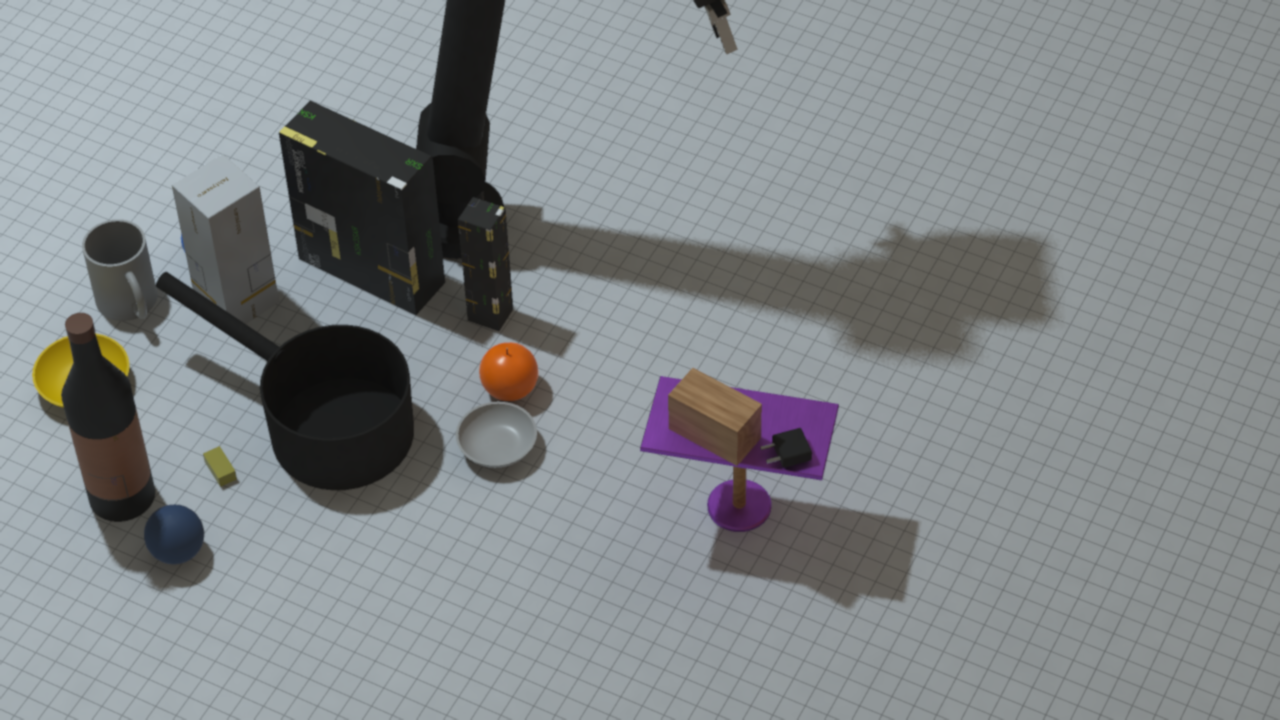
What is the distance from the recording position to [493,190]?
3.657 m

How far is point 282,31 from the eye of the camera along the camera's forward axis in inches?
153.26

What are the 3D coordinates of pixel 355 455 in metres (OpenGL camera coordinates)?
(-0.319, -0.107, -3.365)

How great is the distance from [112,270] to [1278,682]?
4.619 feet

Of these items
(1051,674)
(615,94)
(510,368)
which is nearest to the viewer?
(1051,674)

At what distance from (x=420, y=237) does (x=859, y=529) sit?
0.617 metres

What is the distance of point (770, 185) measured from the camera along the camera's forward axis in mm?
3701

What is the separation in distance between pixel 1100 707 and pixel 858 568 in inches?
12.25

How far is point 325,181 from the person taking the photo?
11.430ft

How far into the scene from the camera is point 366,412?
3478 mm

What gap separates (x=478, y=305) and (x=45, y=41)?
763 millimetres

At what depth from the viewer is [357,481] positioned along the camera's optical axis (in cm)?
340.2

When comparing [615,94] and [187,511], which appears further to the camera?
[615,94]

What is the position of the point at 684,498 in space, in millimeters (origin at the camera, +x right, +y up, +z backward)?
(50, -157, -3394)

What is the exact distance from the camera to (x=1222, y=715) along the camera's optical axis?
3195mm

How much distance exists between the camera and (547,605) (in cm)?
330.3

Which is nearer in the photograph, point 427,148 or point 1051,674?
point 1051,674
